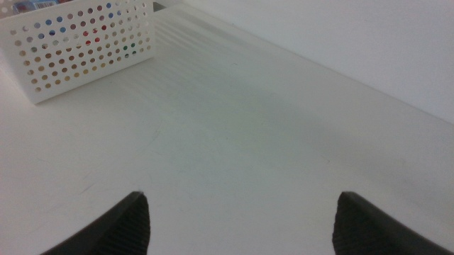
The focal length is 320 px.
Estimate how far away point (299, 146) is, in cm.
47.5
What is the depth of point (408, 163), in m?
0.454
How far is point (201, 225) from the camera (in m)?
0.379
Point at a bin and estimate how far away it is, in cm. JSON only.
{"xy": [79, 49], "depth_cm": 51.9}
